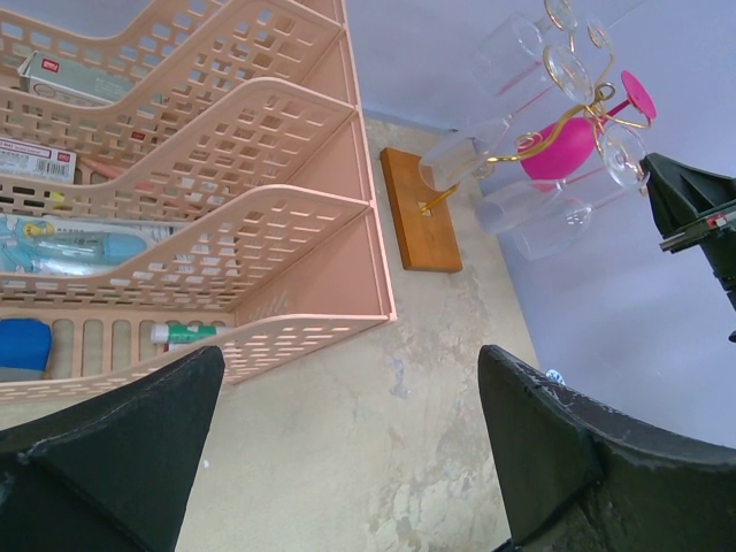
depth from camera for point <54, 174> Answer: The estimated depth of point <54, 174> from the camera is 16.8 in.
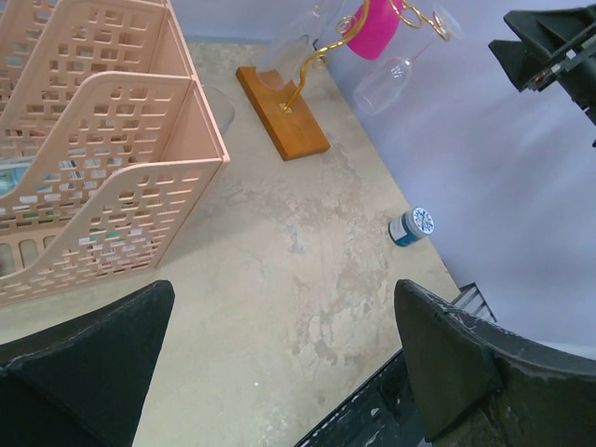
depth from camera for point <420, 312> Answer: The estimated depth of point <420, 312> from the camera is 4.5 in.
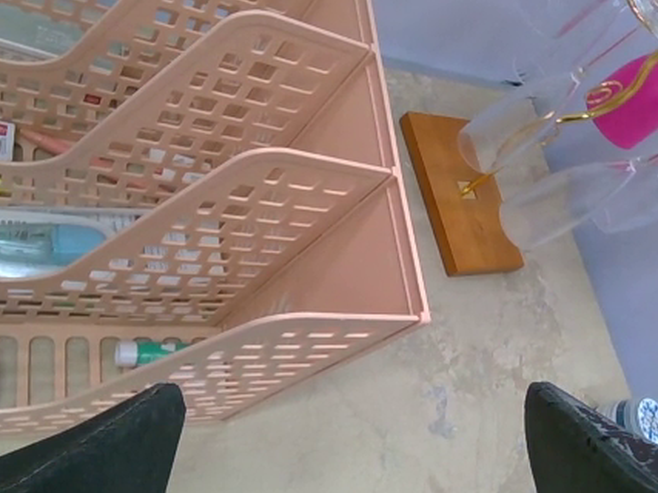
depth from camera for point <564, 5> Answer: The estimated depth of point <564, 5> from the camera is 21.2 in.
